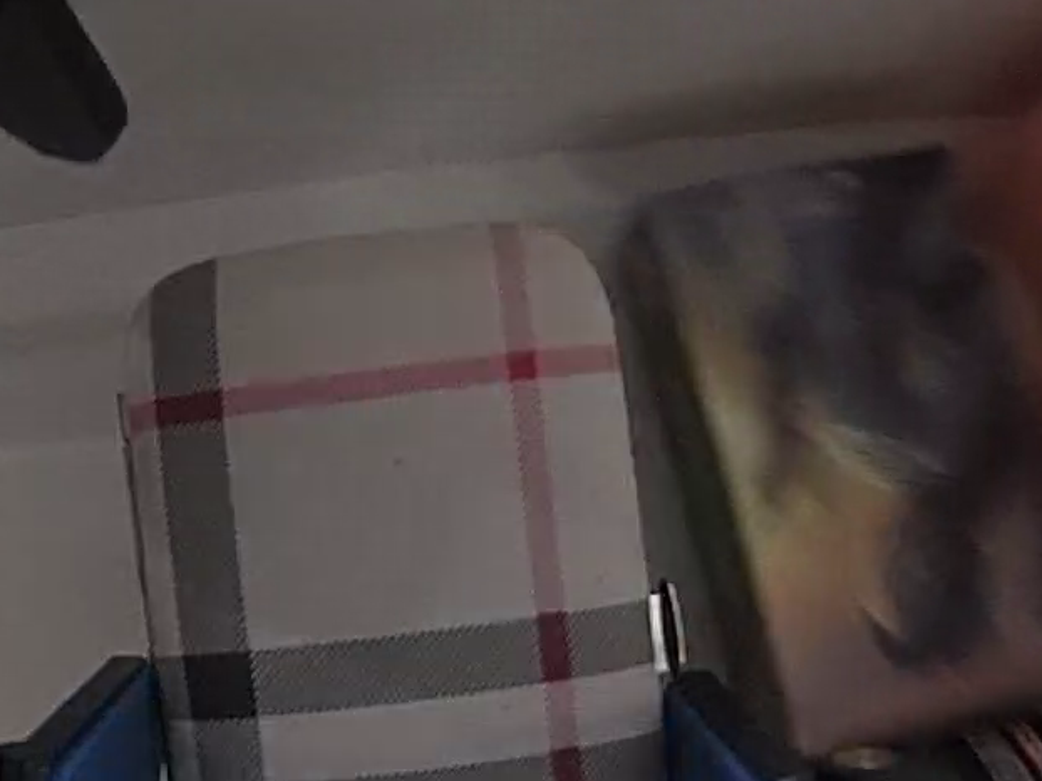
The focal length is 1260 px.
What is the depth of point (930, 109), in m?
0.20
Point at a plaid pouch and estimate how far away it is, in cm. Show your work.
Pixel: (394, 565)
Endpoints: (157, 663), (645, 604)
Apparent span = sqrt((645 - 157)**2 + (663 - 604)**2) = 492 px
True span ~ 5.0 cm
Depth = focal length * true span / apparent span = 1260 * 5.0 / 492 = 12.8 cm
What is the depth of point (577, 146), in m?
0.21
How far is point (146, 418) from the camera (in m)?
0.13
